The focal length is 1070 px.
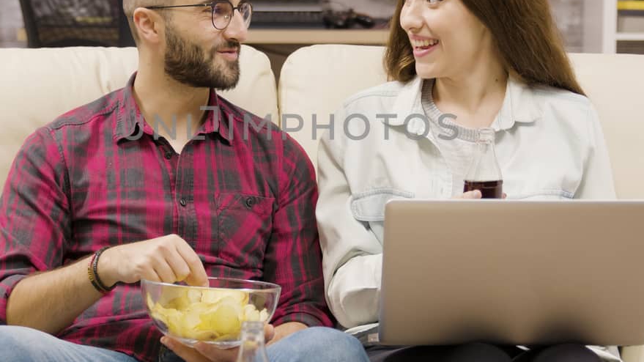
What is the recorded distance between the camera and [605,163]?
5.88 ft

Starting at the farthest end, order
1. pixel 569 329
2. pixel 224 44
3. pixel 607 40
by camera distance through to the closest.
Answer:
pixel 607 40, pixel 224 44, pixel 569 329

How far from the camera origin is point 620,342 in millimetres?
1494

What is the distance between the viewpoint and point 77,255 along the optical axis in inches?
69.0

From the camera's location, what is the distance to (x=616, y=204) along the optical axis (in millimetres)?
1346

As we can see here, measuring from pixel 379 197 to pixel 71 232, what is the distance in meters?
0.51

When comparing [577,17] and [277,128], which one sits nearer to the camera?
[277,128]

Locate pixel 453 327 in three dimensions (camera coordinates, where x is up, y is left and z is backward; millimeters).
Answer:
(-197, -178, -1467)

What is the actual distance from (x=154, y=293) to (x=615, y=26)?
3.19m

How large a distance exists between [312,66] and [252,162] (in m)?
0.28

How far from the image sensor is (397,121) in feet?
5.89

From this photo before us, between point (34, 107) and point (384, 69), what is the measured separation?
643 millimetres

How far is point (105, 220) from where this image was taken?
1.74 metres

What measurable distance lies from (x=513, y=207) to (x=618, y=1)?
3121mm

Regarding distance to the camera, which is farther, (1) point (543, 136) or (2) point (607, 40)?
(2) point (607, 40)

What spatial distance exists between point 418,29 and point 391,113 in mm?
150

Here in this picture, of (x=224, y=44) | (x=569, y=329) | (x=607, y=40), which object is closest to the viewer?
(x=569, y=329)

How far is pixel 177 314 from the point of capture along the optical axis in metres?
1.33

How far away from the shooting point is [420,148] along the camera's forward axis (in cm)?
180

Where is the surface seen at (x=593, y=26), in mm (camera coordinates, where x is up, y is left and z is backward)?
(623, -1094, -4323)

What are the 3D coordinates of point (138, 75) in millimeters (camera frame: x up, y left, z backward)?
(187, 326, -1876)

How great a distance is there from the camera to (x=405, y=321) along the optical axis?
4.72 feet

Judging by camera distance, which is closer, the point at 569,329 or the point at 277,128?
the point at 569,329
